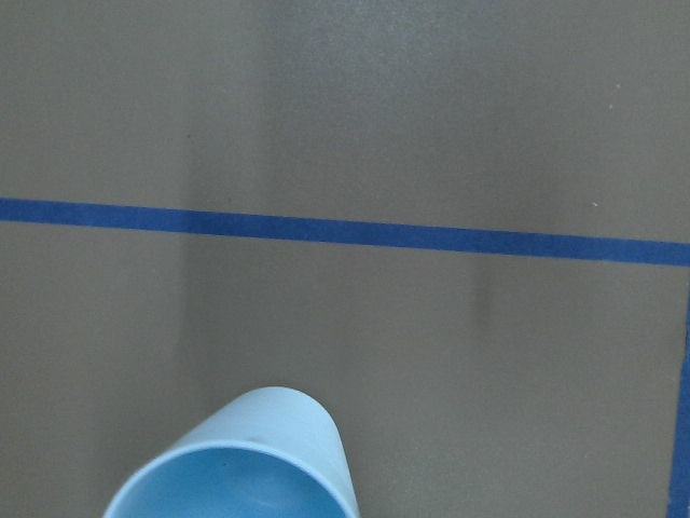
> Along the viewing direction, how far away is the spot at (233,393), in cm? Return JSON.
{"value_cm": 22}
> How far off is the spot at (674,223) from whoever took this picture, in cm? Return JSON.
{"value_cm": 21}
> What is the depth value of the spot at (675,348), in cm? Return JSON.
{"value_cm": 22}
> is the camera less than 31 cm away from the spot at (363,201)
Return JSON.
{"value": true}
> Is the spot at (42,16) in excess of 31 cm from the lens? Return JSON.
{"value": false}
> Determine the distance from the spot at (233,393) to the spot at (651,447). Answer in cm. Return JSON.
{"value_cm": 19}
